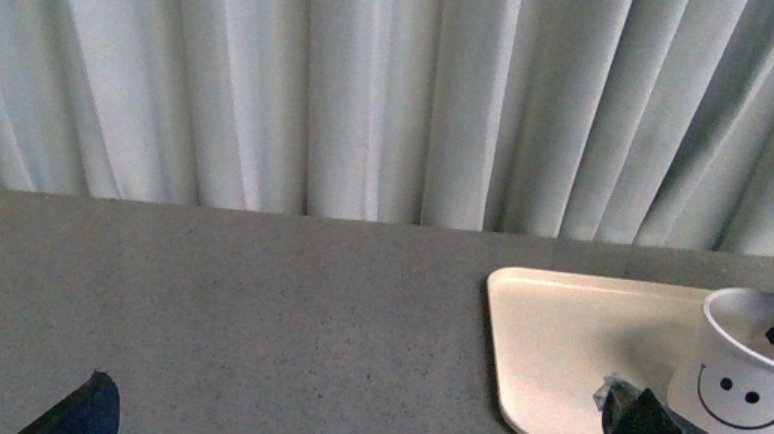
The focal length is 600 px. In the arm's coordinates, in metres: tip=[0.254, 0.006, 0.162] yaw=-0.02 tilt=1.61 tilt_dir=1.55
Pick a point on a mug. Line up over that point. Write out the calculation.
Mug: at (726, 382)
Going straight down, the gripper lands: below the image
Offset right in the image: about 0.265 m
Offset up in the image: about 0.217 m
Image right, in the arm's axes = (cos(yaw), sin(yaw)) = (cos(-0.02), sin(-0.02)) = (1.000, -0.020)
Image up, in the arm's axes = (-sin(yaw), cos(yaw)) = (0.020, 1.000)
Move = offset right * image right + offset up * image up = 0.265 * (1.000, -0.020) + 0.217 * (0.020, 1.000) = (0.269, 0.212) m
Goal = tip + move = (0.254, 0.006) + (0.269, 0.212) = (0.523, 0.218) m
Length of the move = sqrt(0.269^2 + 0.212^2) = 0.342 m
Already lined up (within 0.02 m)? 0.342 >= 0.02, so no
